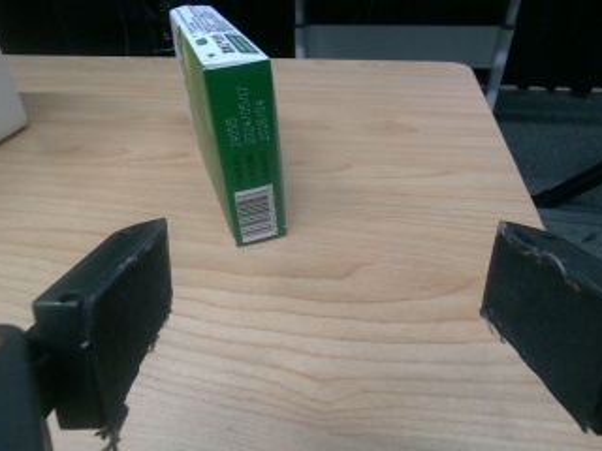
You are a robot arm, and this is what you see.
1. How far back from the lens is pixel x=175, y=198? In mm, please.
251mm
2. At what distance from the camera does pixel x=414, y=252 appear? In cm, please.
20.7cm
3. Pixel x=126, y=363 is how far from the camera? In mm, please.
73mm
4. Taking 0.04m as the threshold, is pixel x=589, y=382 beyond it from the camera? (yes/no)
Yes
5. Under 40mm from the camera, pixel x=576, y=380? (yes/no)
No
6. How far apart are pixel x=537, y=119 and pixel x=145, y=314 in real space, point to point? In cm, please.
191.7cm
